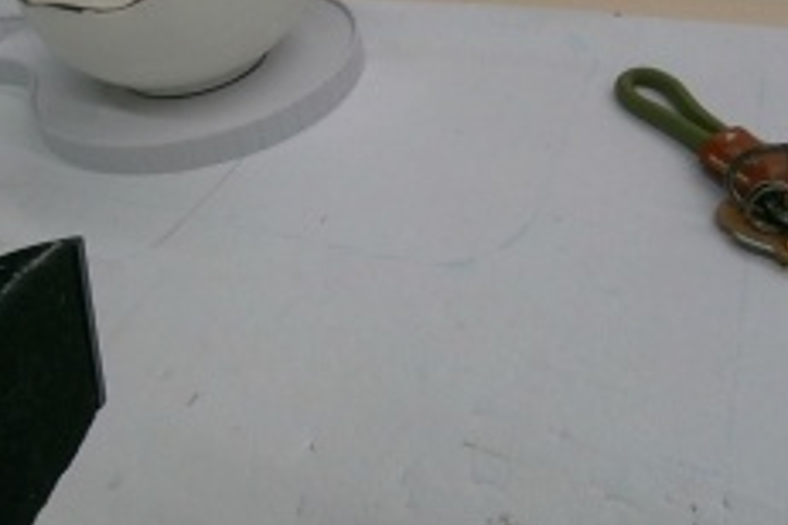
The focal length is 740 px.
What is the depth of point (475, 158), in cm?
30.3
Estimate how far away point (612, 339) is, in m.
0.225
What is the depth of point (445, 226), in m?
0.273
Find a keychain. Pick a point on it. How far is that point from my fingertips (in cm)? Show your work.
Where the fingertips would meet: at (426, 277), depth: about 11.2 cm
Keychain: at (786, 209), depth: about 24.1 cm
Ahead = object depth - fingertip depth = 24.1 - 11.2 = 12.9 cm
Right of the fingertips: about 12.8 cm
Down from the fingertips: about -1.5 cm
Distance = sqrt(ahead^2 + right^2 + down^2) = sqrt(12.9^2 + 12.8^2 + (-1.5)^2) = 18.2 cm
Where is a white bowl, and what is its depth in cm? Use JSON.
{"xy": [168, 15], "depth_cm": 29.2}
